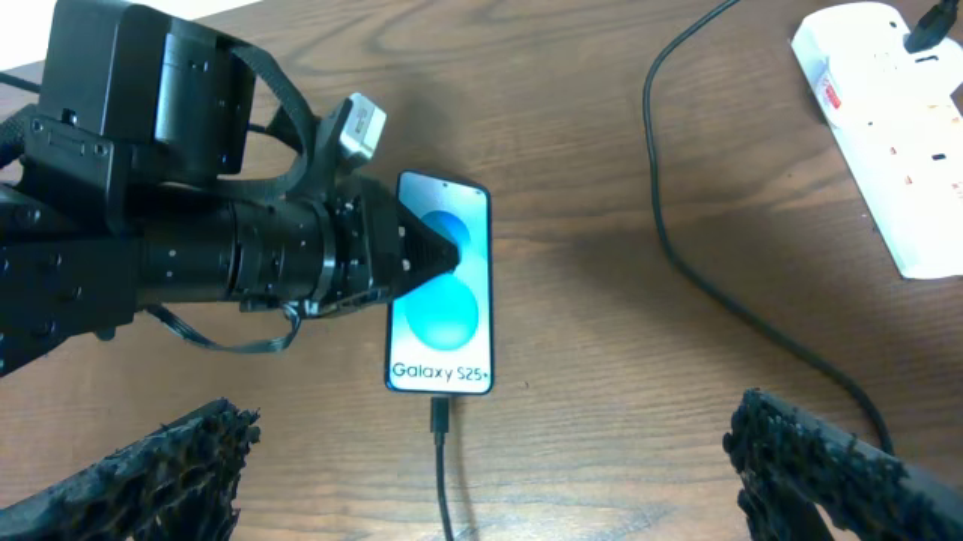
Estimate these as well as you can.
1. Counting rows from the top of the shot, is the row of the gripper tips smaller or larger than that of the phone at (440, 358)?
Larger.
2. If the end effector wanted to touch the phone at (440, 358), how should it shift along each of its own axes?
Left: 26 millimeters, then down: 122 millimeters, then forward: 204 millimeters.
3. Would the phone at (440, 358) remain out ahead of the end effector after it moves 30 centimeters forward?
No.
